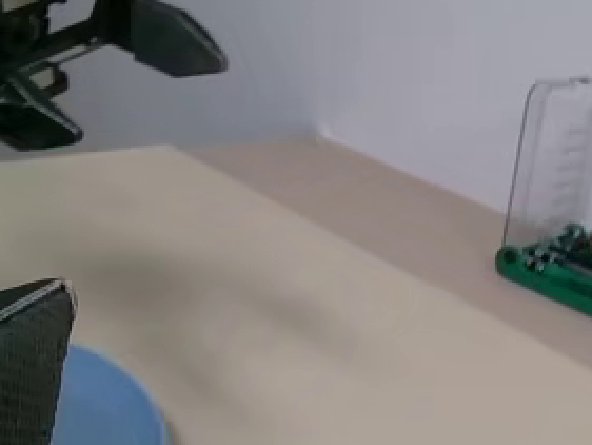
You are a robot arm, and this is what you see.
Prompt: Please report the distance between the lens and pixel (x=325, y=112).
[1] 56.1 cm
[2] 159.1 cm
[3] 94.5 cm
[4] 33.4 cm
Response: 3

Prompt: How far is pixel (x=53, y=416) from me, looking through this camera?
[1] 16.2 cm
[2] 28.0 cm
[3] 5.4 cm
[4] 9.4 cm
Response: 4

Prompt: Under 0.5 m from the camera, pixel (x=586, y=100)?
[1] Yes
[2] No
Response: 2

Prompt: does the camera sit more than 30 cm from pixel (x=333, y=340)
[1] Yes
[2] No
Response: 1

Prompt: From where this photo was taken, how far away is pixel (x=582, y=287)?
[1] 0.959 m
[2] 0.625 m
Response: 2

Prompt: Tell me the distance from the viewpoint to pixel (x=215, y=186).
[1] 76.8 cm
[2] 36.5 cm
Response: 1

